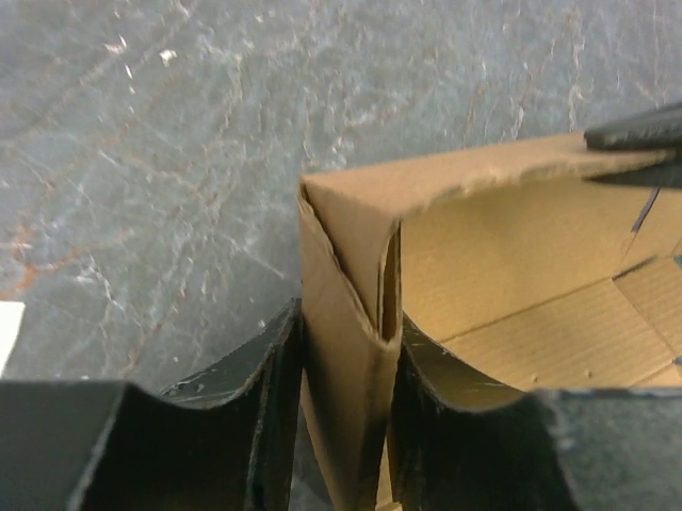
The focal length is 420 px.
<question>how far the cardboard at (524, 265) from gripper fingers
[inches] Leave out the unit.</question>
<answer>3.6</answer>
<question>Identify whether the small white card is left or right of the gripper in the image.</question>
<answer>left</answer>
